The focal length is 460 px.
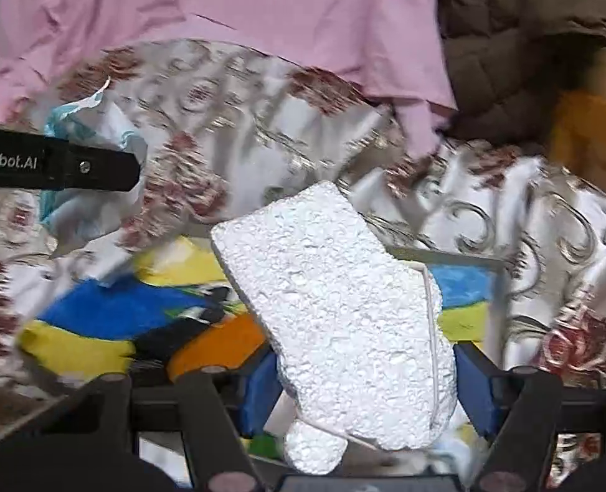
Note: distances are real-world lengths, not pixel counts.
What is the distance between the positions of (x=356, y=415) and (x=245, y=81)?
583mm

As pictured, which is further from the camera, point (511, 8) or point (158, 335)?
point (511, 8)

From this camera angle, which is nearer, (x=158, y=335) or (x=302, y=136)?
(x=158, y=335)

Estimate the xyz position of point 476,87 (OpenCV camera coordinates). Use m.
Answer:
(0.245, -0.229, 0.604)

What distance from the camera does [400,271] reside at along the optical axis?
5.57 inches

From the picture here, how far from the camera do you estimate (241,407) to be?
9.5 cm

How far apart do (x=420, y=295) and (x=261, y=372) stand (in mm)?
55

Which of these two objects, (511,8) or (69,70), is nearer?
(511,8)

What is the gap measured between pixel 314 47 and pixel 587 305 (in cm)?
79.8

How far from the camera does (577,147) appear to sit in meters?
0.508

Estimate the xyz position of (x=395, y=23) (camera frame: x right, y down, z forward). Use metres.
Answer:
(0.129, -0.333, 0.626)

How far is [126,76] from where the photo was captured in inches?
25.22

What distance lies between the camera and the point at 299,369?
12.3 cm

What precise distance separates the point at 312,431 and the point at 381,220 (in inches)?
16.13

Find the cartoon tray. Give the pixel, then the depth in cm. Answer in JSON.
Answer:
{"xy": [463, 283], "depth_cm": 38.7}

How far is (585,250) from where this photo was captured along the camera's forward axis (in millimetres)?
335

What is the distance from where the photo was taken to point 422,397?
0.122m

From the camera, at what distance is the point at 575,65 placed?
0.517m
